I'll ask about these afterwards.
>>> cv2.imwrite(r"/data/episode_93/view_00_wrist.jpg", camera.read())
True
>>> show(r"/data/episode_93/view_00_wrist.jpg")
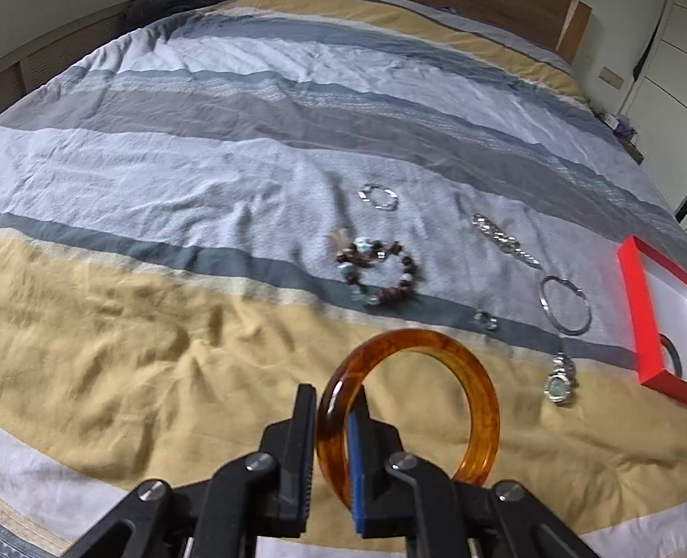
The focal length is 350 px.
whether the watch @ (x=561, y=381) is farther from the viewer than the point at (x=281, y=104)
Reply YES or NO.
NO
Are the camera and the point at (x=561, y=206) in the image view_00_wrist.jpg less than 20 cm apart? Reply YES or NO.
NO
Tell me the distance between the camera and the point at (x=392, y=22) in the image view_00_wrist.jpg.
Relative to the camera, the point at (x=392, y=22) in the image view_00_wrist.jpg sits at a depth of 102.8 cm.
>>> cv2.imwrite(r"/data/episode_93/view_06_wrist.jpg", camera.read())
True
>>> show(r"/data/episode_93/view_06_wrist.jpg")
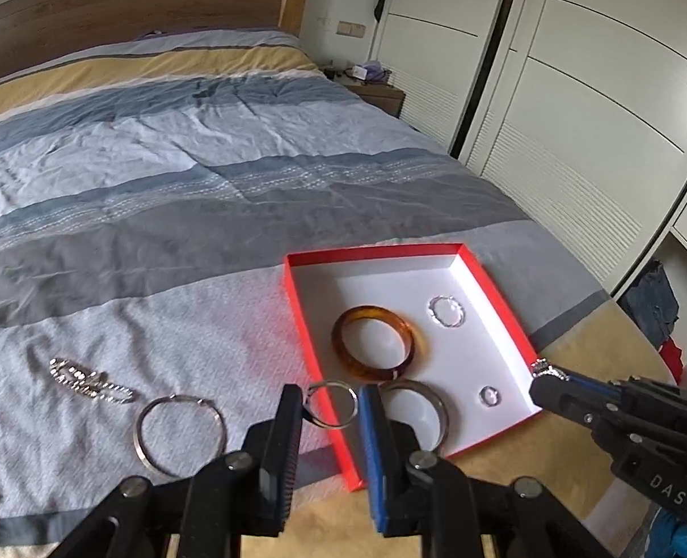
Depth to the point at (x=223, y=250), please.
The scene depth at the point at (x=223, y=250) is 35.4 cm.
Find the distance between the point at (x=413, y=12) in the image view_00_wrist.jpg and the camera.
From the lens, the point at (x=413, y=12) in the image view_00_wrist.jpg is about 106.6 cm away.
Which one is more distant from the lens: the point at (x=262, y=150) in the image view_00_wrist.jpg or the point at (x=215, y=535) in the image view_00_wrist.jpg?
Comparing how far the point at (x=262, y=150) in the image view_00_wrist.jpg and the point at (x=215, y=535) in the image view_00_wrist.jpg are from the camera, the farther is the point at (x=262, y=150) in the image view_00_wrist.jpg.
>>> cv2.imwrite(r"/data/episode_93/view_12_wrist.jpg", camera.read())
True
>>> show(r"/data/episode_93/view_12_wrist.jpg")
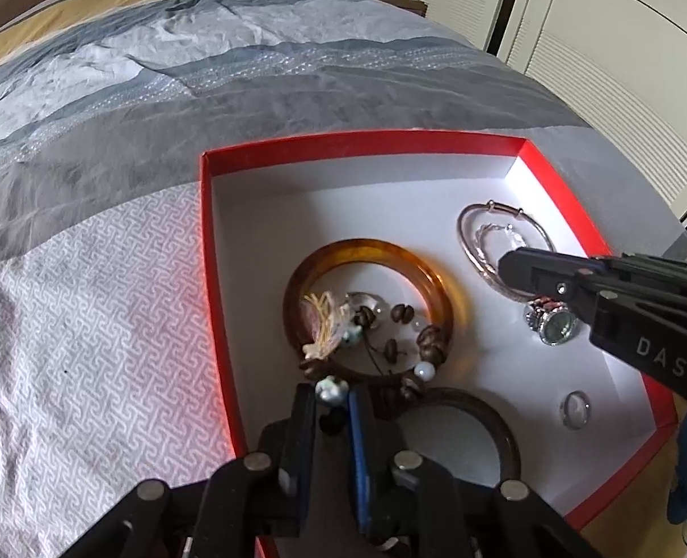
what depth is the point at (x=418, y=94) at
The picture puts the point at (x=418, y=94) at a depth of 28.9 cm.
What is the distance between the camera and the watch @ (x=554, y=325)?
From the look of it, the watch @ (x=554, y=325) is 16.1 cm from the camera.
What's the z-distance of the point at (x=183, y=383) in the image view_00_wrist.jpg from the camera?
Along the camera's viewing axis, the point at (x=183, y=383) in the image view_00_wrist.jpg is 19.9 cm out.
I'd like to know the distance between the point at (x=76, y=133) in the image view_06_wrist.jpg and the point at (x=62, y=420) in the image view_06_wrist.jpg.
The straight-line distance between the point at (x=76, y=133) in the image view_06_wrist.jpg and the point at (x=62, y=420) in the image view_06_wrist.jpg is 65.7 cm.
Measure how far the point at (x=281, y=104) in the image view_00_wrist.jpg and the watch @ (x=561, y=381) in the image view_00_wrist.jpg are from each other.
Straight-line distance, the point at (x=281, y=104) in the image view_00_wrist.jpg to the watch @ (x=561, y=381) in the image view_00_wrist.jpg: 48.9 cm.
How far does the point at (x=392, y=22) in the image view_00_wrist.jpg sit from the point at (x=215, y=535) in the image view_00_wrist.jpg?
The segment joining the point at (x=215, y=535) in the image view_00_wrist.jpg and the point at (x=392, y=22) in the image view_00_wrist.jpg has a length of 141.6 cm.
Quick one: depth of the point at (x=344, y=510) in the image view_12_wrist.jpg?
The range from the camera to the point at (x=344, y=510) in the image view_12_wrist.jpg is 11.0 cm.
